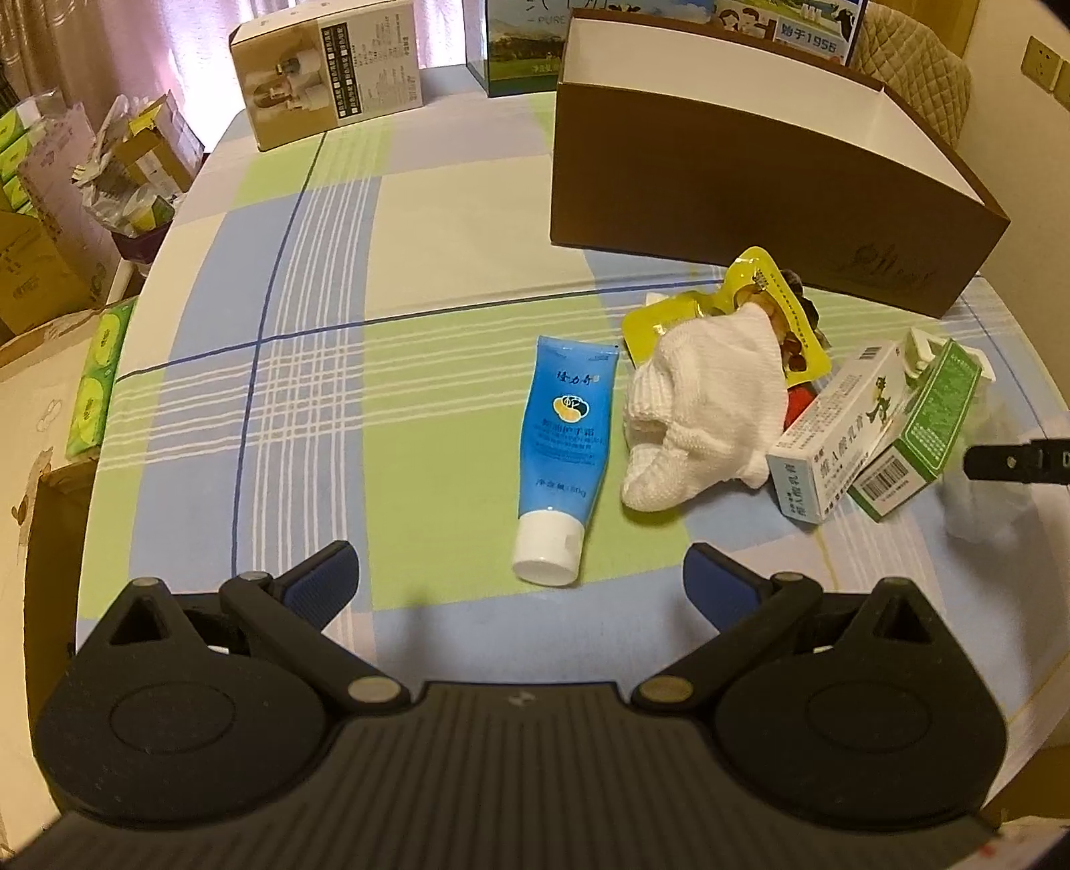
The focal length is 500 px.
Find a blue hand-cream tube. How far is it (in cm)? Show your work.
Position in the image: (566, 436)
Edge pixels: (520, 459), (605, 468)
Size in pixels = sqrt((605 - 520)^2 + (468 - 459)^2) = 85 px
Actual size ≈ 3.9 cm
Depth = focal length * actual size / size in pixels = 500 * 3.9 / 85 = 22.9 cm
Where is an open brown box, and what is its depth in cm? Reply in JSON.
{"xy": [736, 181], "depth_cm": 25.3}
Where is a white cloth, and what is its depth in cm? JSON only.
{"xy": [703, 415], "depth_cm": 18.4}
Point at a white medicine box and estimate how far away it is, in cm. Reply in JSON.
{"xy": [836, 436], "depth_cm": 19.9}
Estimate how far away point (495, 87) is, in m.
0.446
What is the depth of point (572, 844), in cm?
3.6
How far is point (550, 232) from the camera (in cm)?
31.4
